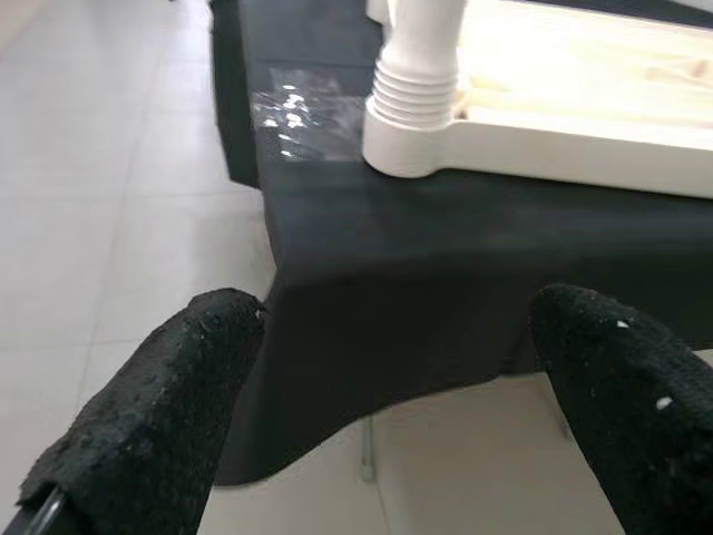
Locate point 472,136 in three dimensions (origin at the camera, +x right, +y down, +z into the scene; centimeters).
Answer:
(7.2, -8.4, 29.1)

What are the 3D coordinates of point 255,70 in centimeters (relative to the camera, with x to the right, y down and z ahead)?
(-9.4, -17.7, 40.7)

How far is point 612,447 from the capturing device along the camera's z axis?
7.2cm

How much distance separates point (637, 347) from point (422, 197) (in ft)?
0.72

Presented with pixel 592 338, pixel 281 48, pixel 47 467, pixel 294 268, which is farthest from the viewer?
pixel 281 48

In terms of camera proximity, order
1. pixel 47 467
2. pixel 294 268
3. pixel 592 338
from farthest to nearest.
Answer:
pixel 294 268
pixel 592 338
pixel 47 467

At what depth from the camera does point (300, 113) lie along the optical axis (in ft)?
1.16

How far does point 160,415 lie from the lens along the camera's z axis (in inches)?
2.42

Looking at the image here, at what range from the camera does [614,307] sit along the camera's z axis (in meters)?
0.08

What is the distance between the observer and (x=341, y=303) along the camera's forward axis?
0.25 metres

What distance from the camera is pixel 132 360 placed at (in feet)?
0.23

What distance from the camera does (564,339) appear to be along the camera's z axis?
8.7 centimetres

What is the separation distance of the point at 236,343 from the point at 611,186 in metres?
0.31

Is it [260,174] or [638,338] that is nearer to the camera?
[638,338]

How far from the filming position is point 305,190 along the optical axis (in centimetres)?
27.9

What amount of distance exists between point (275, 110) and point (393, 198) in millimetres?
140

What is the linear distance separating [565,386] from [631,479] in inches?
0.82

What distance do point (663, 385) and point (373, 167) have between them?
0.831ft

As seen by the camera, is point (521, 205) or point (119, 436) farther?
point (521, 205)

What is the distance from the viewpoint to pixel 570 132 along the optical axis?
0.29 m

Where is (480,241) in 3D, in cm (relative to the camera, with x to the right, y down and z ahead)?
(6.9, -1.5, 26.1)

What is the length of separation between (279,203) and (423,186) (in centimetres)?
9.3

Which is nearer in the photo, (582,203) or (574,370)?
(574,370)
